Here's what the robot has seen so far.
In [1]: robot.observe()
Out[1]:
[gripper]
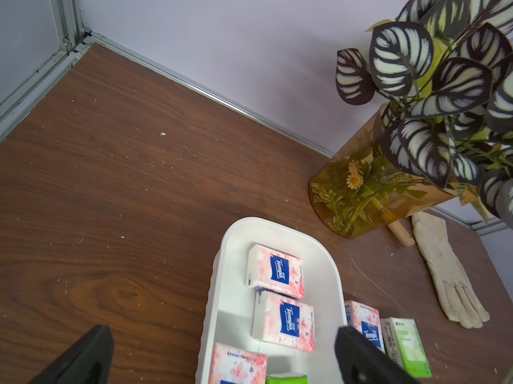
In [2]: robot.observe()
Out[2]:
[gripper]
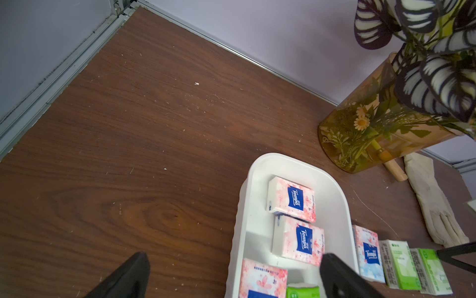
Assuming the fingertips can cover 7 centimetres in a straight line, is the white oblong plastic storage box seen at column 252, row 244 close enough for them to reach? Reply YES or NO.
NO
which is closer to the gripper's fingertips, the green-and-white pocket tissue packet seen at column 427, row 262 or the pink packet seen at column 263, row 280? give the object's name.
The pink packet
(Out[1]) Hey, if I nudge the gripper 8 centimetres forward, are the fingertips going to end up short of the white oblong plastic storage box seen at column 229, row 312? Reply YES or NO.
YES
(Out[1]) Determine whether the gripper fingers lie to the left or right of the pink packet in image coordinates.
Left
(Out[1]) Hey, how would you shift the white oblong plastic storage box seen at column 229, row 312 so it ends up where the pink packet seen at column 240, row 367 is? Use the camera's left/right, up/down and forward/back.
Right 0.9 centimetres, down 1.6 centimetres, back 6.9 centimetres
